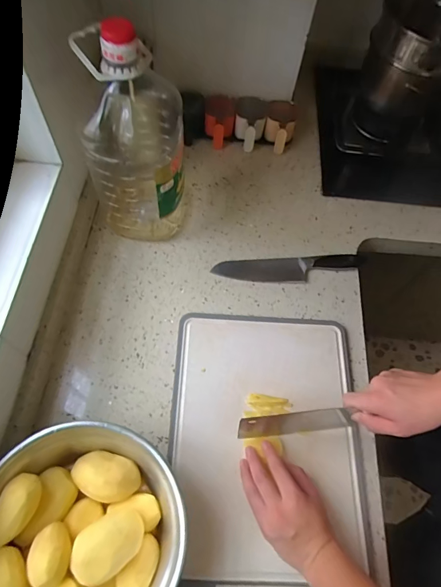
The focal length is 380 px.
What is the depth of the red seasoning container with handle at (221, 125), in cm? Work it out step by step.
Edge pixels: (220, 94), (218, 149)
Physical span parallel to the image plane ≈ 12.1 cm
Apparent span = √((220 − 218)² + (149 − 94)²) = 55 px
Depth = focal length × physical span / apparent span = 380 × 12.1 / 55 = 83.6 cm
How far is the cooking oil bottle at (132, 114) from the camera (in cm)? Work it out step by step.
Edge pixels: (118, 16), (147, 240)
Physical span parallel to the image plane ≈ 36.6 cm
Apparent span = √((147 − 118)² + (240 − 16)²) = 226 px
Depth = focal length × physical span / apparent span = 380 × 36.6 / 226 = 61.5 cm
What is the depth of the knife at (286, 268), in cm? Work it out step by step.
Edge pixels: (210, 271), (361, 264)
Physical span parallel to the image plane ≈ 28.3 cm
Apparent span = √((361 − 210)² + (271 − 264)²) = 151 px
Depth = focal length × physical span / apparent span = 380 × 28.3 / 151 = 71.2 cm
